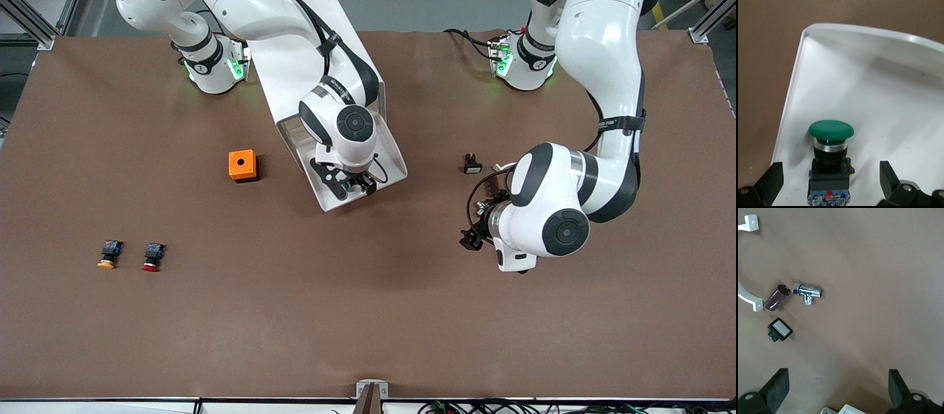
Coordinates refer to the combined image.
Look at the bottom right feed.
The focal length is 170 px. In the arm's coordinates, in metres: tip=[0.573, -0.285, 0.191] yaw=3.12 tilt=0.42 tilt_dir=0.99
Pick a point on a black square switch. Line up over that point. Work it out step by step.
Black square switch: at (780, 330)
Going straight down, the gripper lands at: (866, 304)
Offset right in the picture: about -0.198 m
Offset up in the picture: about -0.072 m
Picture right, in the arm's axes = (cos(yaw), sin(yaw)) = (cos(3.12), sin(3.12)) = (-1.000, 0.022)
Picture up, in the arm's axes = (-sin(yaw), cos(yaw)) = (-0.022, -1.000)
Move = offset right * picture right + offset up * picture up = -0.198 * (-1.000, 0.022) + (-0.072) * (-0.022, -1.000) = (0.200, 0.068) m
Target = tip + move = (0.573, -0.285) + (0.200, 0.068) = (0.773, -0.217) m
Length of the move = sqrt(0.200^2 + 0.068^2) = 0.211 m
Lined up before moving (within 0.02 m)? 0.211 >= 0.02, so no
